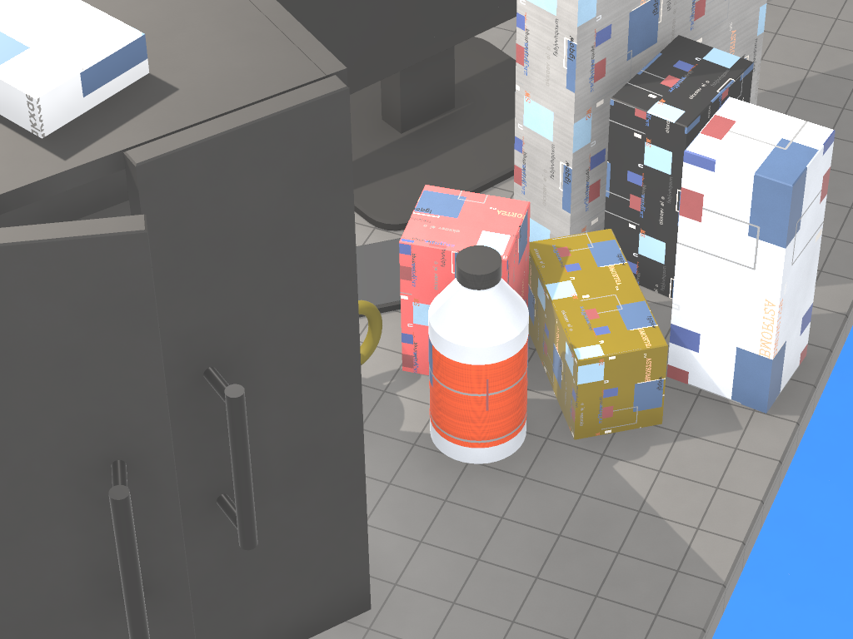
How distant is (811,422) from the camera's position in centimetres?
266.0

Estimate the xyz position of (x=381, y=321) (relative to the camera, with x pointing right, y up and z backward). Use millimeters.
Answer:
(-31, -1, -1618)

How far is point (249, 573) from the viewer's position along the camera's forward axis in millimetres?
1395

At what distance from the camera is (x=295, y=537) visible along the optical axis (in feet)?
4.590

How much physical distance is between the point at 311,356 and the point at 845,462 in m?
1.409

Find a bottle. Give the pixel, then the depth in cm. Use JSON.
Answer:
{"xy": [478, 362], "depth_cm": 152.1}

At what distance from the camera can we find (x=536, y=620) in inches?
58.12

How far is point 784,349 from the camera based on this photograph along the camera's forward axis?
1.600 metres

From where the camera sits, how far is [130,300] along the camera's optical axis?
1.152m

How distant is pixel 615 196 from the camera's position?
1.683 m

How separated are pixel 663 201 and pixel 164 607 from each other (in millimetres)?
535

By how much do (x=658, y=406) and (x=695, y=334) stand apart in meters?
0.057

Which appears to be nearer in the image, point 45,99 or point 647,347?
point 45,99

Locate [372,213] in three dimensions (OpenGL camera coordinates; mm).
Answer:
(-41, 81, -1773)

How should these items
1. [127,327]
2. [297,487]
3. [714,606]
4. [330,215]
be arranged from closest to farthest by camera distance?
[127,327], [330,215], [297,487], [714,606]

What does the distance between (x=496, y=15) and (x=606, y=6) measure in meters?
0.234

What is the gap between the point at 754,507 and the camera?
154.8 centimetres

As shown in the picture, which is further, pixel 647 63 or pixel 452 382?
pixel 647 63
